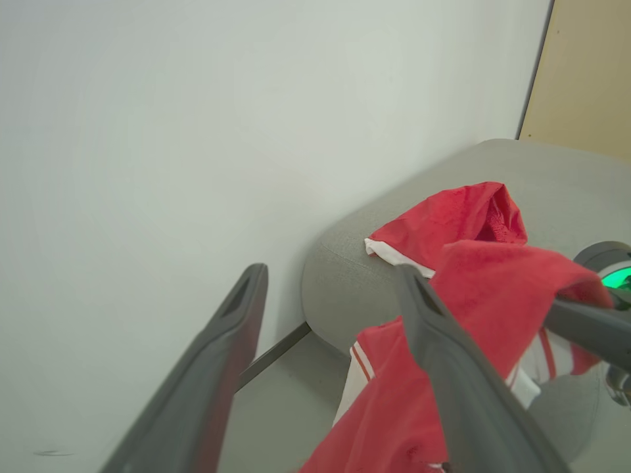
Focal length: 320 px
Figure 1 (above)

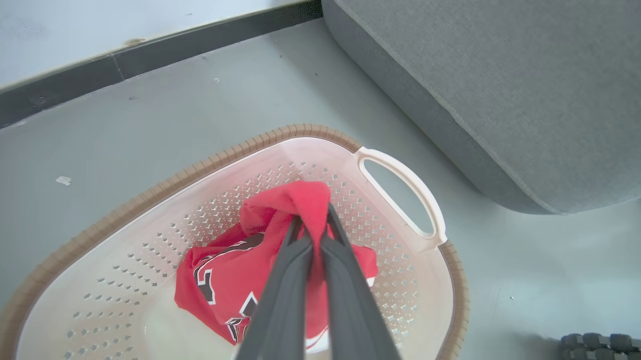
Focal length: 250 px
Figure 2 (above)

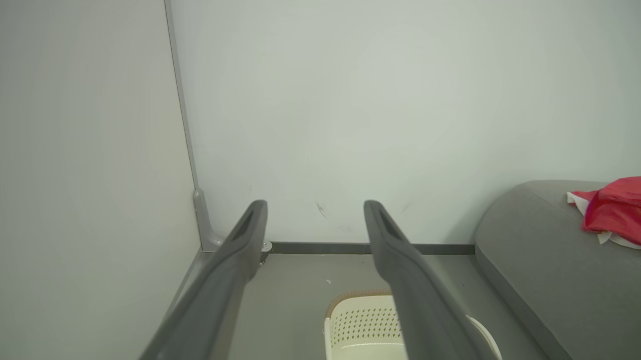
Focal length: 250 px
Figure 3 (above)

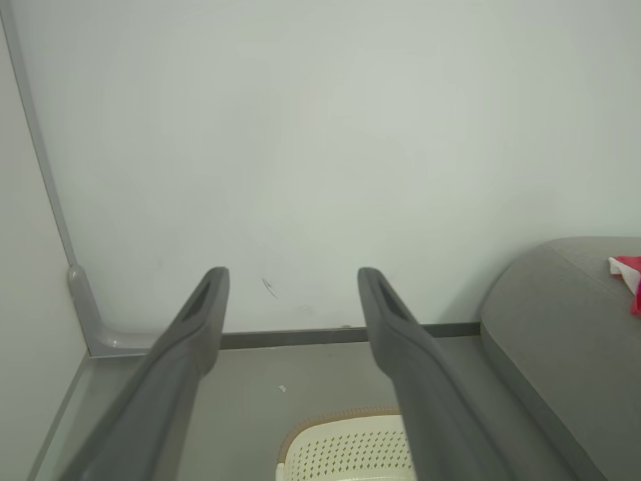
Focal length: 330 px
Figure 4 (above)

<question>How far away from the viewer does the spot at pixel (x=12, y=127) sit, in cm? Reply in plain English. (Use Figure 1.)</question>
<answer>The z-distance from the camera to the spot at pixel (x=12, y=127) is 33.9 cm.</answer>
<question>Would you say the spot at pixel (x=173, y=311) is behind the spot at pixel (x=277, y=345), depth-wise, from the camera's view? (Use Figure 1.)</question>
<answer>no</answer>
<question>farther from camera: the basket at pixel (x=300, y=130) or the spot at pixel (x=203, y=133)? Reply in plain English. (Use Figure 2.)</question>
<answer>Of the basket at pixel (x=300, y=130) and the spot at pixel (x=203, y=133), the more remote from the camera is the spot at pixel (x=203, y=133).</answer>
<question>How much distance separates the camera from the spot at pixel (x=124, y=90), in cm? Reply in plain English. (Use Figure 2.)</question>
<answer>The camera is separated from the spot at pixel (x=124, y=90) by 36.1 cm.</answer>
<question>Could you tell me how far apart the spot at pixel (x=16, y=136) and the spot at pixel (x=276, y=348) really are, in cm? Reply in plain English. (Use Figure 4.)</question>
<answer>The estimated distance from the spot at pixel (x=276, y=348) to the spot at pixel (x=16, y=136) is 60.5 cm.</answer>
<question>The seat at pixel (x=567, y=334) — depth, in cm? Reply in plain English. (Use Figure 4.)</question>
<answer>The distance between the lens and the seat at pixel (x=567, y=334) is 56.7 cm.</answer>
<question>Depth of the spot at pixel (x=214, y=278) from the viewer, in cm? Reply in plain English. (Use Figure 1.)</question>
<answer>In camera coordinates, the spot at pixel (x=214, y=278) has a depth of 59.7 cm.</answer>
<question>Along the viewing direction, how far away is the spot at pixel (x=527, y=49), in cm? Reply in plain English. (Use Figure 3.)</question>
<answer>The range from the camera to the spot at pixel (x=527, y=49) is 54.5 cm.</answer>
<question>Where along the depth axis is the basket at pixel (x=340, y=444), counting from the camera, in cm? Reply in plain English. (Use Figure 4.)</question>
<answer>The estimated depth of the basket at pixel (x=340, y=444) from the camera is 49.8 cm.</answer>
